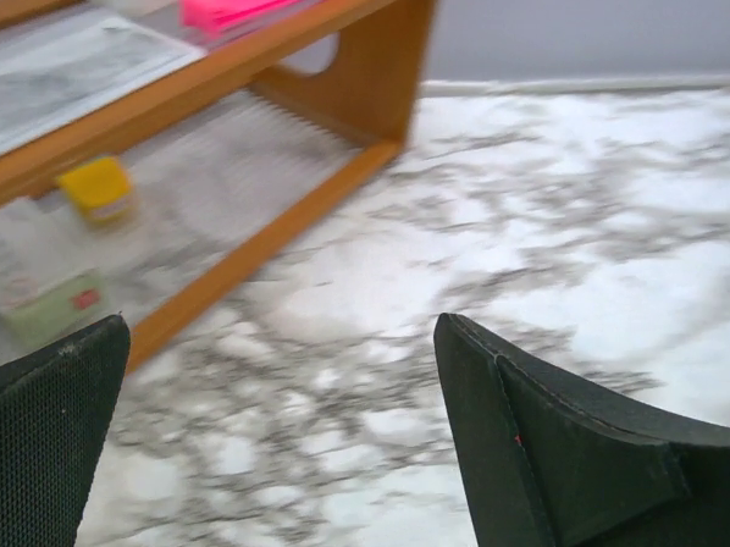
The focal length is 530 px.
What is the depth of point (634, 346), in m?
0.337
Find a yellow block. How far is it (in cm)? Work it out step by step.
Pixel: (97, 188)
Edge pixels: (75, 205), (128, 179)
Size in the image = √((128 − 75)² + (205 − 179)²) = 59 px
Real size ≈ 4.1 cm
Depth = focal length × real size / size in the image = 530 × 4.1 / 59 = 36.8 cm
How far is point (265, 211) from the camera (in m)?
0.403
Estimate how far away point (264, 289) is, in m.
0.355
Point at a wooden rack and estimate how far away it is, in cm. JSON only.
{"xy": [271, 34], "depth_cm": 26.3}
